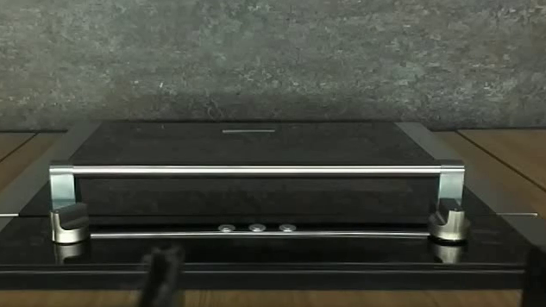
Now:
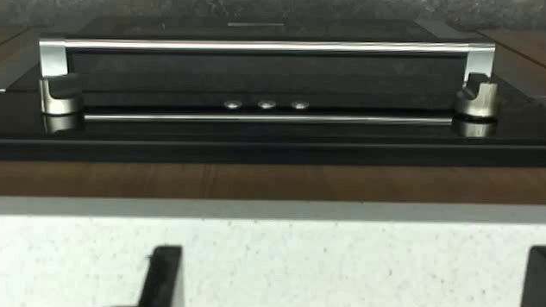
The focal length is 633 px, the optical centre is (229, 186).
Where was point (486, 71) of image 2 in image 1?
[456, 193]
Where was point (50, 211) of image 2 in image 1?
out of view
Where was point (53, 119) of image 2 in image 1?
[62, 247]
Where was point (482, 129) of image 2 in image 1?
[453, 252]
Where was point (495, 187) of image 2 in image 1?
out of view
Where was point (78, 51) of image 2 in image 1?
[85, 176]
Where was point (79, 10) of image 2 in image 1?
[84, 114]
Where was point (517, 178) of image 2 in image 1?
[484, 301]
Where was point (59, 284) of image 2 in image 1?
out of view
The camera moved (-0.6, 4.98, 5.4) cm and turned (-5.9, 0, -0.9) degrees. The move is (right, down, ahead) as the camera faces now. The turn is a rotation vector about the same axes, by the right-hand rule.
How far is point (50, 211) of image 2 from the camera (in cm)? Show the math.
In image 1: out of view, so can't triangulate
Depth ≈ 37.1 cm
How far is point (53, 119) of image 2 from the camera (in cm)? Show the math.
In image 1: (62, 247)
Lens distortion: small
Without the rotation = (62, 247) rotated by (5.9, 0, 0.9) degrees = (62, 179)
Shift in y = 179 − 119 = 60 px
Pixels from centre = 179 − 186 = -7 px
Depth = (focal length × move down − pixels from centre × move ahead) / shift = (633 × 4.98 − (-7) × 5.4) / 60 = (3152.34 − (-37.8)) / 60 = 3190.14 / 60 = 53.2 cm
